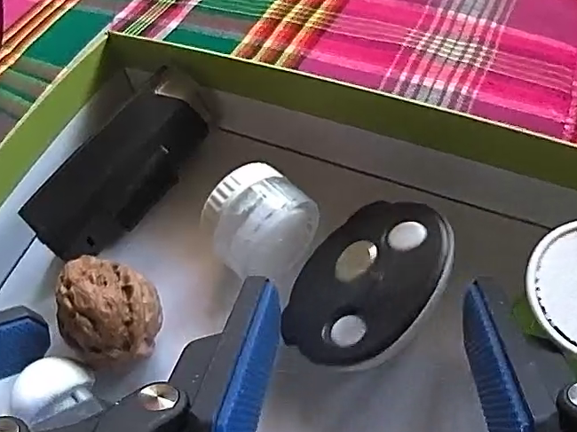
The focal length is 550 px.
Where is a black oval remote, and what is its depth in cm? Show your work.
Location: (358, 302)
Edge pixels: (315, 363), (423, 205)
Size in pixels = sqrt((423 - 315)^2 + (363 - 205)^2) = 191 px
Actual size: about 4.5 cm
Distance from the camera = focal length * actual size / size in pixels = 550 * 4.5 / 191 = 13.0 cm
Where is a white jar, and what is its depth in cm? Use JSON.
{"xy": [259, 218], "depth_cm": 12.8}
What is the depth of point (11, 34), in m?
0.237
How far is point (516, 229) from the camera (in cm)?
14.7
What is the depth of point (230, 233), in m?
0.129
